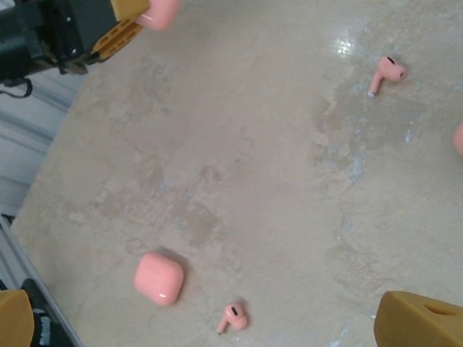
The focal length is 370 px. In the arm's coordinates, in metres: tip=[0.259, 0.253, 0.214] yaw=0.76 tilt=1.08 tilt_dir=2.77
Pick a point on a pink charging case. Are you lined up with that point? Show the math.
Pink charging case: at (160, 275)
Where the gripper would land if it went straight down: (395, 336)
Offset right in the picture ≈ -0.199 m
Offset up in the picture ≈ 0.059 m
Picture right, in the arm's axes = (cos(yaw), sin(yaw)) = (cos(0.76), sin(0.76)) = (0.725, 0.689)
Picture up, in the arm's axes = (-sin(yaw), cos(yaw)) = (-0.689, 0.725)
Move = offset right · picture right + offset up · picture up = -0.199 · (0.725, 0.689) + 0.059 · (-0.689, 0.725) = (-0.185, -0.094) m
Target = tip + move = (0.259, 0.253) + (-0.185, -0.094) = (0.074, 0.159) m
Distance to move = √((-0.185)² + (-0.094)²) = 0.208 m
Lined up (within 0.02 m)? 0.208 ≥ 0.02, so no
